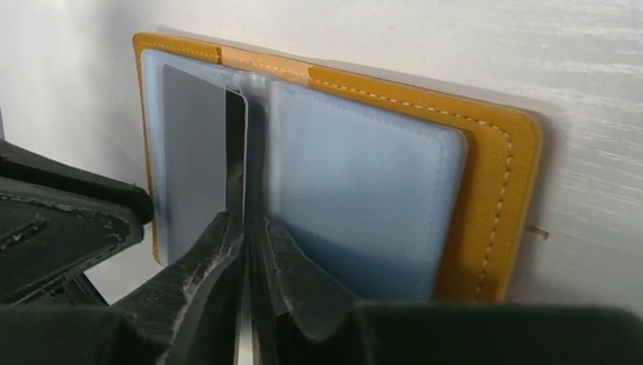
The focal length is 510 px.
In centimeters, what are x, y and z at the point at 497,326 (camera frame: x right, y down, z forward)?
(1.1, 0.9, 3.5)

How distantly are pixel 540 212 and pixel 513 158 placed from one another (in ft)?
0.035

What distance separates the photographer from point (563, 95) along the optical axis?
88 mm

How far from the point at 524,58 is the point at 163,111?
0.424 ft

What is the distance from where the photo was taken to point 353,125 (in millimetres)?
115

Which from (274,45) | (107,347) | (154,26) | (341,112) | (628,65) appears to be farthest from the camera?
(154,26)

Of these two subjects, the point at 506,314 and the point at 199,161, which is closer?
the point at 506,314

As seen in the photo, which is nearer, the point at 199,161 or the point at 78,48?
the point at 199,161

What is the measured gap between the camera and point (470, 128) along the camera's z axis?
98 mm

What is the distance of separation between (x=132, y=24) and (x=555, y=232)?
18.7 centimetres

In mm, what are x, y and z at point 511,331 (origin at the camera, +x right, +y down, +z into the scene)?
(12, 10, 35)

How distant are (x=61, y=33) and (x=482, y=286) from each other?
291 millimetres

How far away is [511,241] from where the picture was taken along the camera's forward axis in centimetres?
9.7

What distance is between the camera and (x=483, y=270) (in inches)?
4.03

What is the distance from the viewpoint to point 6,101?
0.484 metres

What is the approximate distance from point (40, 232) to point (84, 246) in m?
0.016

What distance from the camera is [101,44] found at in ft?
0.799

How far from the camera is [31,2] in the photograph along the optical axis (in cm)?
34.0

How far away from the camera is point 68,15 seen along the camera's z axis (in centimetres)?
27.5

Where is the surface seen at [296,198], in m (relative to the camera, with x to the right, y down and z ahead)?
(-0.007, 0.004, 0.136)

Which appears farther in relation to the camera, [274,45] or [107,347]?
[274,45]

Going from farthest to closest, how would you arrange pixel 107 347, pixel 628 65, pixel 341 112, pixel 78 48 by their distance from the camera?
pixel 78 48 > pixel 341 112 > pixel 628 65 > pixel 107 347
